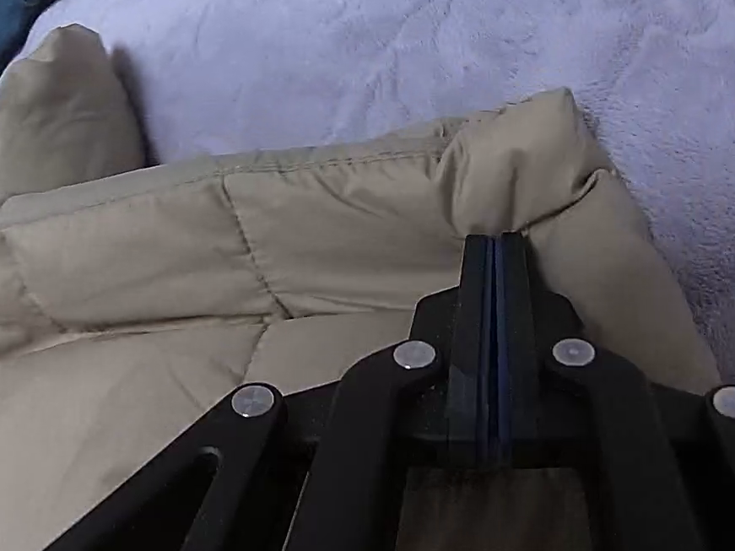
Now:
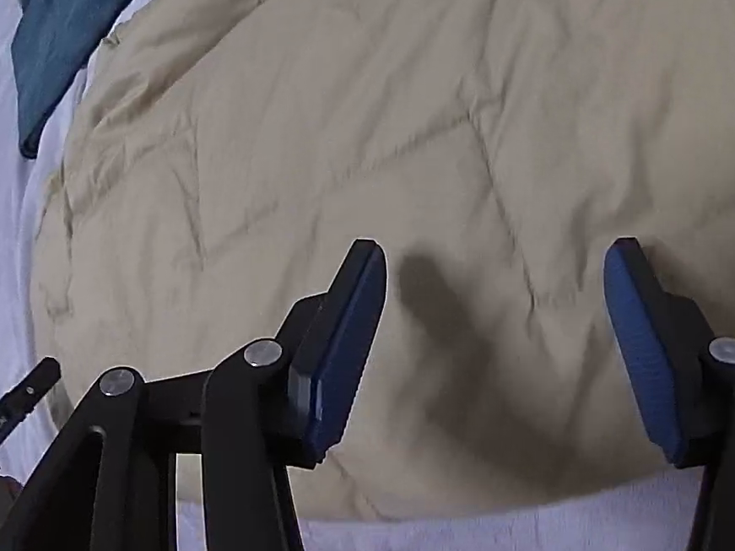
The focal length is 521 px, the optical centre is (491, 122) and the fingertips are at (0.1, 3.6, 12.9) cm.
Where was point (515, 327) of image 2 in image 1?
out of view
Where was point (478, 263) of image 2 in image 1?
out of view
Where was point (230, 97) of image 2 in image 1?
[11, 467]
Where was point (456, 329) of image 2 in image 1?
out of view
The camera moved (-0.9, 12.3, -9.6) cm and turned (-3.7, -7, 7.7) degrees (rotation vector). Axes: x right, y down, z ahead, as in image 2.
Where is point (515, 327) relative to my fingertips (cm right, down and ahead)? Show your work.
Match in image 1: out of view, so can't triangulate
Estimated depth ≈ 13.5 cm
Right of the camera ≈ 0.6 cm
Down from the camera ≈ 5.6 cm
Offset = (right, down, depth) − fingertips = (0.6, 5.6, 13.5) − (0.1, 3.6, 12.9) = (0.5, 2.0, 0.6) cm
Between the fingers? no
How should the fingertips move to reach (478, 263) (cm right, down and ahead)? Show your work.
Match in image 1: out of view, so can't triangulate
Estimated depth ≈ 14.3 cm
Right of the camera = (x − centre x) × depth ÷ focal length = (478 − 491) × 14.3 ÷ 521 = -0.4 cm
Down from the camera = (y − centre y) × depth ÷ focal length = (263 − 122) × 14.3 ÷ 521 = 3.9 cm
Offset = (right, down, depth) − fingertips = (-0.4, 3.9, 14.3) − (0.1, 3.6, 12.9) = (-0.5, 0.3, 1.4) cm
Between the fingers? maybe
